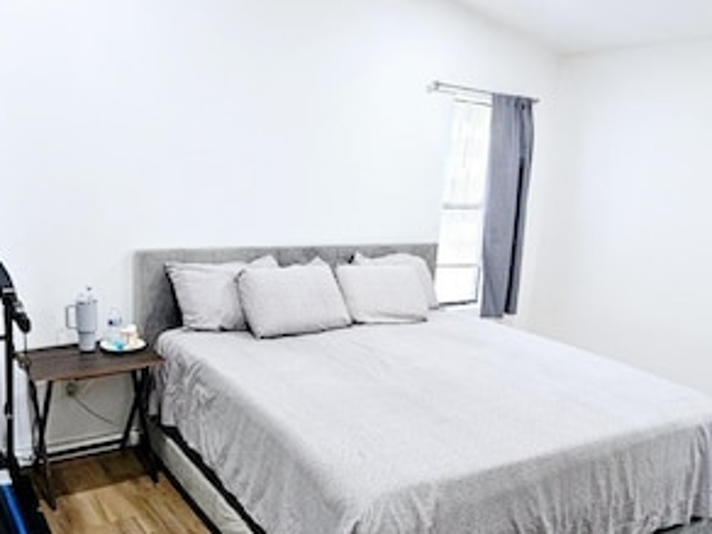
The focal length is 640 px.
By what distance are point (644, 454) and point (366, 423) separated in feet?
3.35

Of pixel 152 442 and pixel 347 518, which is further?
pixel 152 442

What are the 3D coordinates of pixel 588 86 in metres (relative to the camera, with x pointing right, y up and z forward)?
(1.69, 1.29, 4.99)

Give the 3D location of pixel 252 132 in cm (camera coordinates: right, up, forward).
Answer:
(-59, 73, 366)

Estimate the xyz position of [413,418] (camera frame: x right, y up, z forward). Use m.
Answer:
(0.20, -0.56, 2.29)

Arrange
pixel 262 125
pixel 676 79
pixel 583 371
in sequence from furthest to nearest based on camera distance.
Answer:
pixel 676 79 → pixel 262 125 → pixel 583 371

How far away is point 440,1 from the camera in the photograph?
435 centimetres

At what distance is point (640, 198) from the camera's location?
4.62m

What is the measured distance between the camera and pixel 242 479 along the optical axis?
2.31 metres

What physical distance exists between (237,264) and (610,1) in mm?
2625

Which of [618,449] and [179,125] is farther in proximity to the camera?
[179,125]

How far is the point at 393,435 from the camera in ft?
6.98

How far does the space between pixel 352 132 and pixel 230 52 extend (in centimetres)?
92

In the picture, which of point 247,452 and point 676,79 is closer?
point 247,452

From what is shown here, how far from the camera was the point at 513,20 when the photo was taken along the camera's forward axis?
181 inches

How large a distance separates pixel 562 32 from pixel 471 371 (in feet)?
9.38

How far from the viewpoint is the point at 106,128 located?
3.17 metres

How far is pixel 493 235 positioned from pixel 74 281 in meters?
3.00

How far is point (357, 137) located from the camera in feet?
13.5

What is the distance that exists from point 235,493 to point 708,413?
189cm

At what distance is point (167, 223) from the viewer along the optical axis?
341 cm

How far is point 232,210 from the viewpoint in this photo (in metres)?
3.64

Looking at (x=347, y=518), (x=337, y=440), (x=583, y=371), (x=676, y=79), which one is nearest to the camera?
(x=347, y=518)
